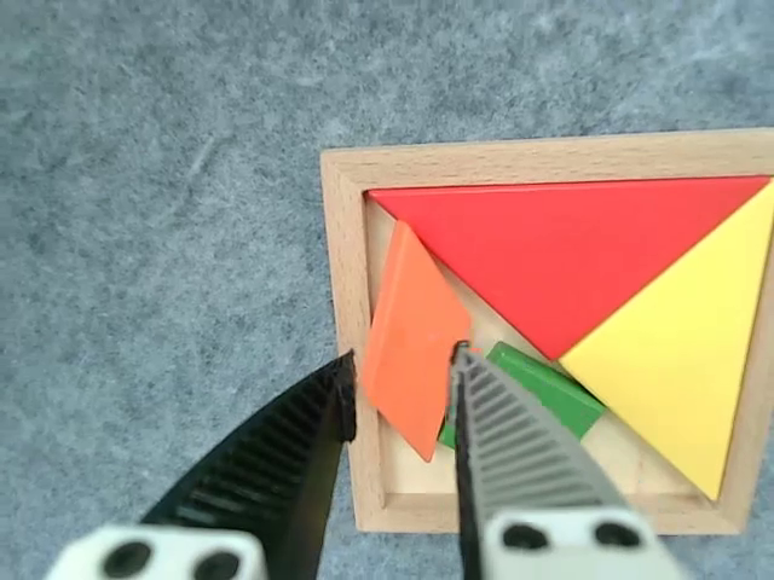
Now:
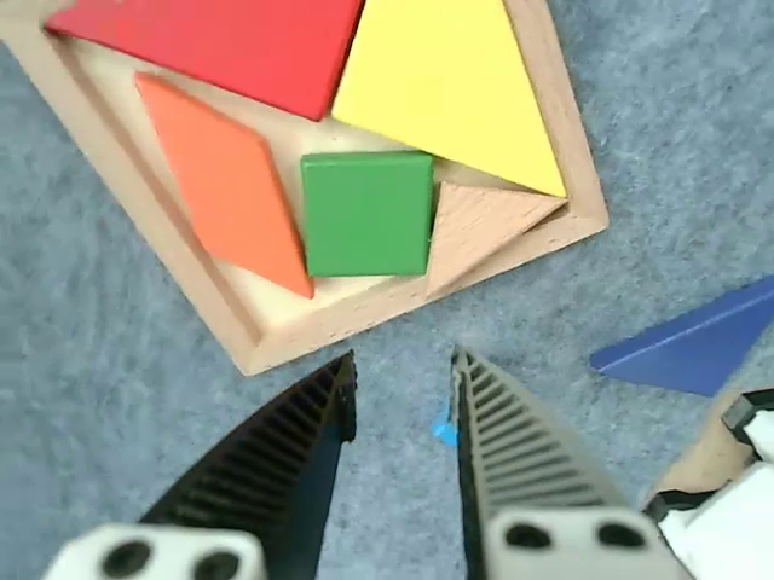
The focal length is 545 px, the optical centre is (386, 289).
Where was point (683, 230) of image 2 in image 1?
out of view
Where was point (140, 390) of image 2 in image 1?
hidden
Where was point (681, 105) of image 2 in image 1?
out of view
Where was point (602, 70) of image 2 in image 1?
out of view
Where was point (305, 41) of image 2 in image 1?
[576, 299]
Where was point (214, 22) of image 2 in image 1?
[510, 255]
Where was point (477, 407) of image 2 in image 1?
on the gripper
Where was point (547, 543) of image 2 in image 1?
on the gripper
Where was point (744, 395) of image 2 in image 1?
out of view
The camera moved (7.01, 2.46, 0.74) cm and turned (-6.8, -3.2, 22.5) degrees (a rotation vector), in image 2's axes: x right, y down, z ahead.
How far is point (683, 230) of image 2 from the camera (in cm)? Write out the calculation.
In image 1: out of view, so can't triangulate
Depth ~ 16.6 cm
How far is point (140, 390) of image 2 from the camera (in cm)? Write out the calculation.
In image 1: hidden, so can't triangulate
Depth ~ 18.6 cm
